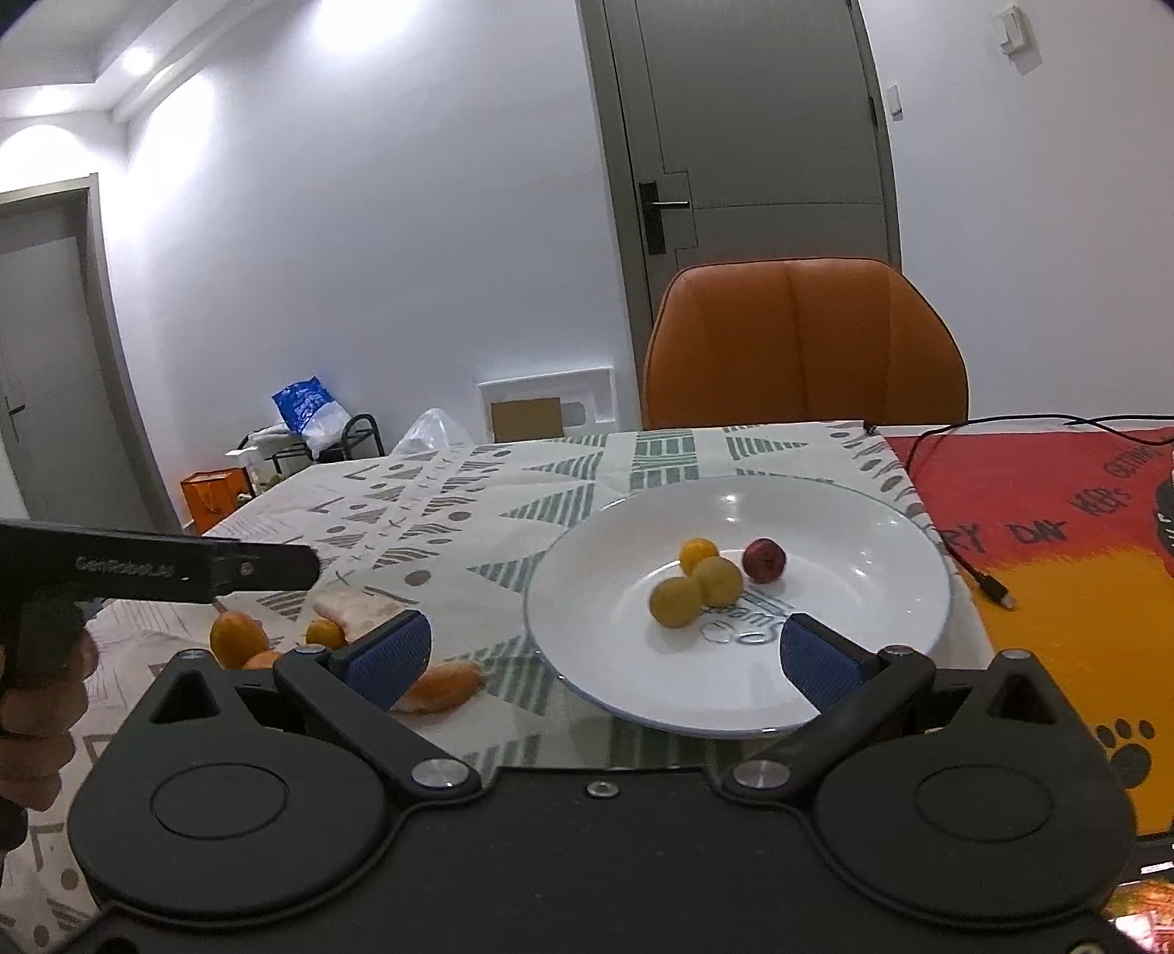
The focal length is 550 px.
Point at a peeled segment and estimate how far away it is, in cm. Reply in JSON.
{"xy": [443, 685], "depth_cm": 23.9}
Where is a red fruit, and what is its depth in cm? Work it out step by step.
Location: (764, 559)
Opposite edges: (748, 578), (780, 546)
Size in pixels = √((780 − 748)² + (578 − 546)²) = 45 px
Physical size ≈ 2.4 cm
Distance from the camera = focal length × physical size ÷ size in pixels = 550 × 2.4 ÷ 45 = 29.3 cm
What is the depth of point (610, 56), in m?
1.304
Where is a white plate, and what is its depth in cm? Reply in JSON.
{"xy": [866, 514], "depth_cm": 28.4}
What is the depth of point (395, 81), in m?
1.403
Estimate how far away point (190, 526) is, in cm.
222.6
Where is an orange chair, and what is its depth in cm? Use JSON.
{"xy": [804, 344], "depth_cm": 74.4}
